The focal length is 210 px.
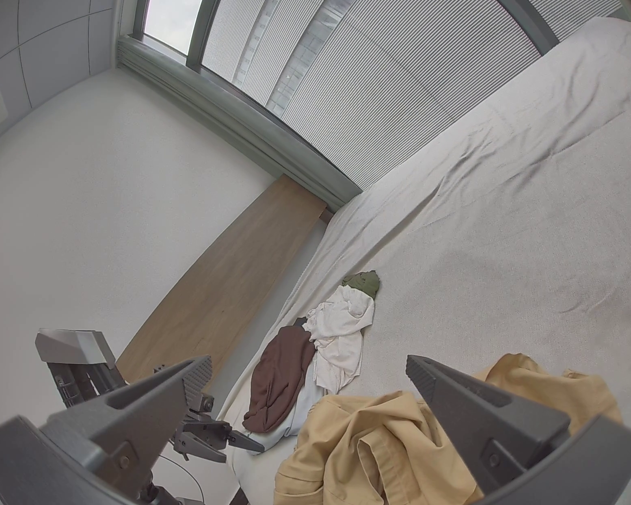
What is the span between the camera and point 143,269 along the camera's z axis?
0.82m

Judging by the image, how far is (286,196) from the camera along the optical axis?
1.37 metres

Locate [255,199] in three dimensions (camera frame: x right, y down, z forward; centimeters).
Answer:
(-39.3, -34.8, 132.5)

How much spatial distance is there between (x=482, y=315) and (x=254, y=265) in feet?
3.28

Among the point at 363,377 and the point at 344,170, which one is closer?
the point at 363,377

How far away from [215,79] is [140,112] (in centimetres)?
61.5

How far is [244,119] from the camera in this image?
1.17 m

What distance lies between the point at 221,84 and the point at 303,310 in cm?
160.1

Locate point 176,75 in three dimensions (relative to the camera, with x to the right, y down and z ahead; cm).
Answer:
(-95.7, -124.0, 102.0)

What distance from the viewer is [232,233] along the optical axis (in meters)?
1.09

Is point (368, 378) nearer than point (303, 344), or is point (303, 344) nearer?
point (368, 378)

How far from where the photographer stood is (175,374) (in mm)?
64

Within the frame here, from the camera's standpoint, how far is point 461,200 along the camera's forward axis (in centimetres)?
43.9

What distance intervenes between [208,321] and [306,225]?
809 mm

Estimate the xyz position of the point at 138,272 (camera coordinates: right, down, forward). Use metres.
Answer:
(-0.833, 0.092, 0.804)

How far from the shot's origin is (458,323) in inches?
10.95

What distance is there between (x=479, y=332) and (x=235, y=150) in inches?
65.23

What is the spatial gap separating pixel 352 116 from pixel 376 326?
1164mm

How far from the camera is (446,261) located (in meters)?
0.38

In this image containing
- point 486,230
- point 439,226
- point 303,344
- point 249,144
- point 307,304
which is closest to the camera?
point 486,230

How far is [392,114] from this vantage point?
3.259ft

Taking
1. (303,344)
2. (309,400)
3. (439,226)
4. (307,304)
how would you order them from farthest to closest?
(307,304) > (303,344) > (439,226) > (309,400)

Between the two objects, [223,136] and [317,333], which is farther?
[223,136]
